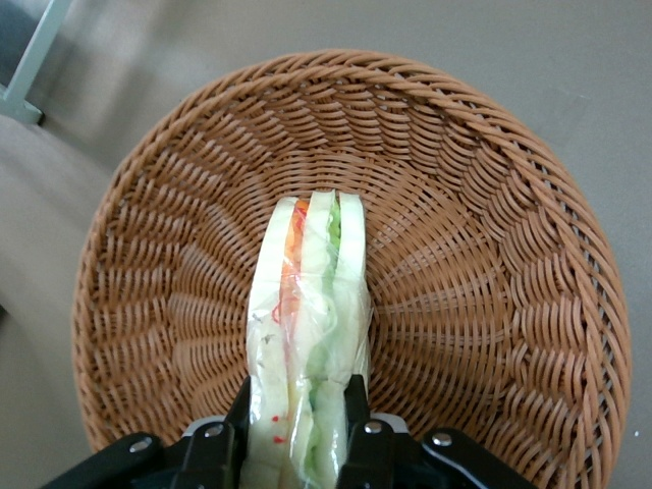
- Please estimate how far the round reddish-brown wicker basket located at (489, 255) lies from the sandwich located at (311, 326). Roughly is fine.
- About 5 in, straight-line.
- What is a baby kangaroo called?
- A joey
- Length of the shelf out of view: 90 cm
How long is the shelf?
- 90 cm
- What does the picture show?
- A black gripper holds a plastic-wrapped sandwich over a brown wicker basket on a grey surface.
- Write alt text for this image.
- A gripper holding a wrapped sandwich above a woven basket.
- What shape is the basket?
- Round
